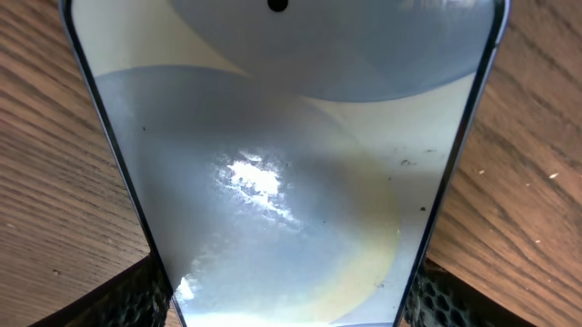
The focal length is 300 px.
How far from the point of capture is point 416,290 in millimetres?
86

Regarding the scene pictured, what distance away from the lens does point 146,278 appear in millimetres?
79

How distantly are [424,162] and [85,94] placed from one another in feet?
0.253

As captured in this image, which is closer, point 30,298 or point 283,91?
point 283,91

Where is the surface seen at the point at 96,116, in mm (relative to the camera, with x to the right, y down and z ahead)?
(-46, -11, 69)

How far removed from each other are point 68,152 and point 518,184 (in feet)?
0.391

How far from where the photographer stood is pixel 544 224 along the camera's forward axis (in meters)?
0.088

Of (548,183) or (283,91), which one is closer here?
(283,91)

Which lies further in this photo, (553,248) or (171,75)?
(553,248)

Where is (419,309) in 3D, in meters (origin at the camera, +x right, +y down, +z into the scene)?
(0.037, 0.042, 0.085)

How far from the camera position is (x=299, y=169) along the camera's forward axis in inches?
2.58

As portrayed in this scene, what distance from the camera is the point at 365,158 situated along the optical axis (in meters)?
0.064

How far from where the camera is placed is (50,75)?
0.210ft

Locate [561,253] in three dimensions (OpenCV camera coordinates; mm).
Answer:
(87, 29, 95)

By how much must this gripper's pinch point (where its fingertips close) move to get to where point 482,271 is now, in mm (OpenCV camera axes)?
(66, 3, 4)

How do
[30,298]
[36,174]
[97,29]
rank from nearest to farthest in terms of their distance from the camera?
1. [97,29]
2. [36,174]
3. [30,298]

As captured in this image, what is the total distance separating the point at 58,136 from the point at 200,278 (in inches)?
2.08

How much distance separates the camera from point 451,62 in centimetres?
5.3

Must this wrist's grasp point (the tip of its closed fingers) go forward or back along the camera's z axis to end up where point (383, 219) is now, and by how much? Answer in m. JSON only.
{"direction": "back", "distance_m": 0.022}

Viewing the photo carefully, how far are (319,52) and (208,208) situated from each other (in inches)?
1.74

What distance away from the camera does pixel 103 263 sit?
98 mm

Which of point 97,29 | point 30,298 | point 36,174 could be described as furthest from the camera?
point 30,298

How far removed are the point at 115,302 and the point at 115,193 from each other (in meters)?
0.030

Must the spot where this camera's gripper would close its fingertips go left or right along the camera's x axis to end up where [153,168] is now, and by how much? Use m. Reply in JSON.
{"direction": "left", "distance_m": 0.031}

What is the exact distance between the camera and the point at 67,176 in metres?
0.079

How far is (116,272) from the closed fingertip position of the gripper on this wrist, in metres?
0.059
